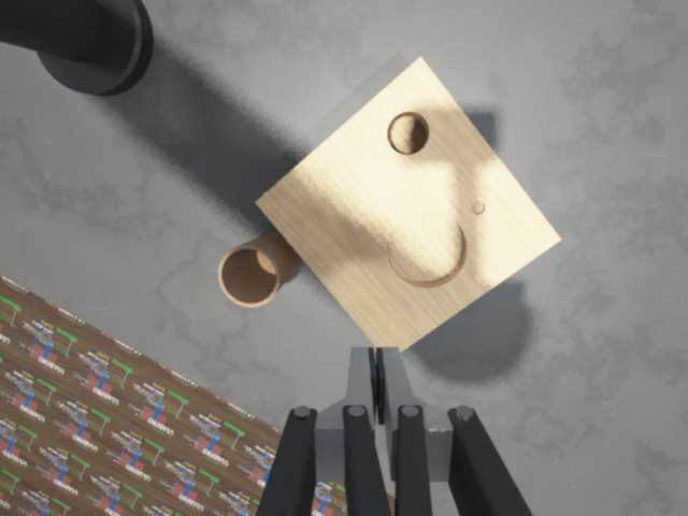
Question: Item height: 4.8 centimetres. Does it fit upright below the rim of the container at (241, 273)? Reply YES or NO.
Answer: YES

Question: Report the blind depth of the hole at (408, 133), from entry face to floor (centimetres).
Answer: approximately 4.0 centimetres

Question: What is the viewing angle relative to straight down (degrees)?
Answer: approximately 14°

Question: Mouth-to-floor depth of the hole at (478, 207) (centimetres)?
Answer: approximately 0.5 centimetres

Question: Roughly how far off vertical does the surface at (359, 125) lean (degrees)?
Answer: approximately 90°

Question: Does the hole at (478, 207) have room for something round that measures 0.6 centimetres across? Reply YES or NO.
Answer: YES

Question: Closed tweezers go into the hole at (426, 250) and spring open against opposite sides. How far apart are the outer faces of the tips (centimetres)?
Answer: approximately 5.3 centimetres

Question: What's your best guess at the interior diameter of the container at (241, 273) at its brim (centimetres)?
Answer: approximately 3.8 centimetres

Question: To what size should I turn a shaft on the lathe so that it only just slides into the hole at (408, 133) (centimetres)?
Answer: approximately 2.7 centimetres

